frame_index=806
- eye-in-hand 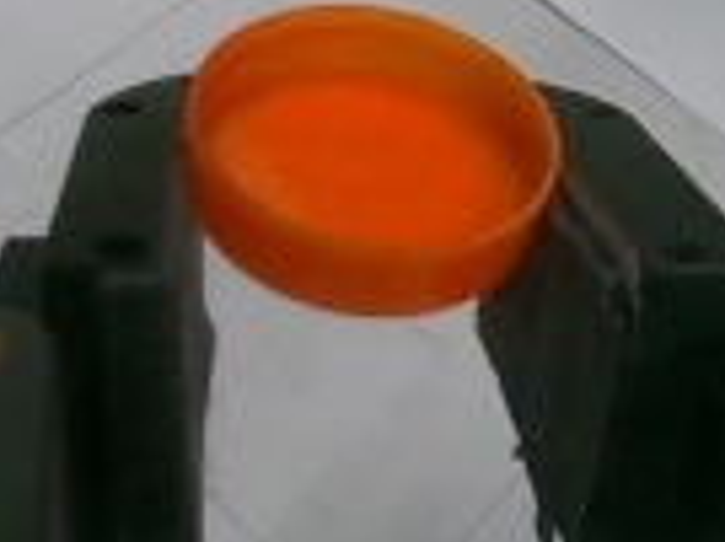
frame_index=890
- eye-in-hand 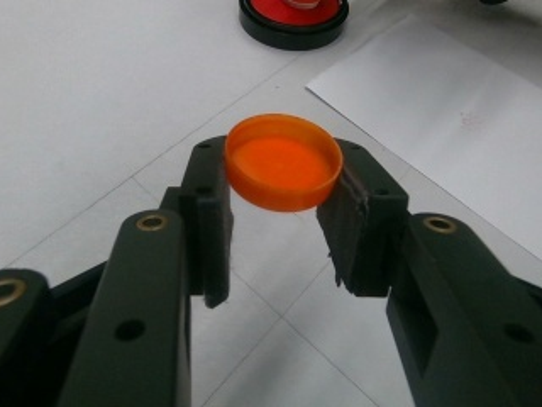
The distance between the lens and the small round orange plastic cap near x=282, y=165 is 10.4 cm.
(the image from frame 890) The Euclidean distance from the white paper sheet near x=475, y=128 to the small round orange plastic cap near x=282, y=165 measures 14.8 cm.
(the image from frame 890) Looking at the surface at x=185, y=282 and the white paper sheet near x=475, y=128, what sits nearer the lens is the surface at x=185, y=282.
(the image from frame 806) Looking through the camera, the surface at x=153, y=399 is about 8.1 cm away.
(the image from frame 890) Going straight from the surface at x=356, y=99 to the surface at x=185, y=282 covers 16.7 cm.
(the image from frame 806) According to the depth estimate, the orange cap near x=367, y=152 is 10.3 cm from the camera.
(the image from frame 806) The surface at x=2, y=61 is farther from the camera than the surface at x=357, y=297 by 9.1 cm.
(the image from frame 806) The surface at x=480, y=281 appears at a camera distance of 9.6 cm.
